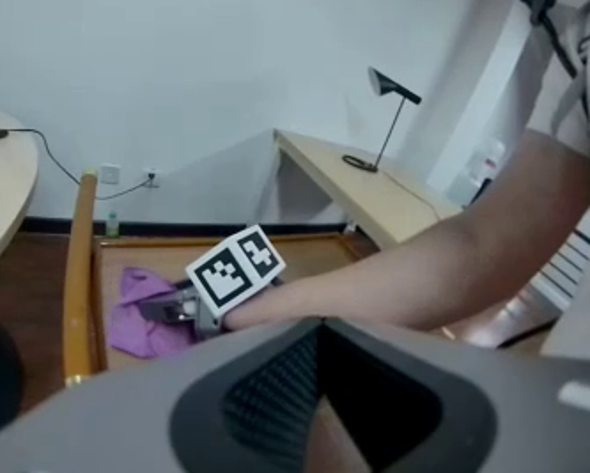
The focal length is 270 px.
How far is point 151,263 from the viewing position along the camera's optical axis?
0.479 m

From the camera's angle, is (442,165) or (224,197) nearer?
(224,197)

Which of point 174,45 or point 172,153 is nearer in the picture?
point 174,45

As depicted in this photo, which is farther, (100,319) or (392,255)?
(100,319)

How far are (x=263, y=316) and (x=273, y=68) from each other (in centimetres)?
117.1

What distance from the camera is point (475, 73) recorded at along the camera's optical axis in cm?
146.0

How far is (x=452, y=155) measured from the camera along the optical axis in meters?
1.862

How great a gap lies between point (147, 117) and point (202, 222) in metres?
0.664

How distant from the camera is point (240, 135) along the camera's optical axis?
1.247m

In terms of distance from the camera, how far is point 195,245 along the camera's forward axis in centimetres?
56.2

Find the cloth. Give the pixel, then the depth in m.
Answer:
(139, 317), 0.344 m

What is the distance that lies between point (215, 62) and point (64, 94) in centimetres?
63.4

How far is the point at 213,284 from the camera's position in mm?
287

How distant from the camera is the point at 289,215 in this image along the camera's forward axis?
177.5 centimetres

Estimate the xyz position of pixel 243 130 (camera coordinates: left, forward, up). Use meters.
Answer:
(0.258, 1.235, 0.518)

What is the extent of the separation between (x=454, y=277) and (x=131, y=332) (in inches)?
15.67

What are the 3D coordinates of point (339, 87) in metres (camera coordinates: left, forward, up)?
(-0.242, 1.296, 0.804)

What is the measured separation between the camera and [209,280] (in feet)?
0.941
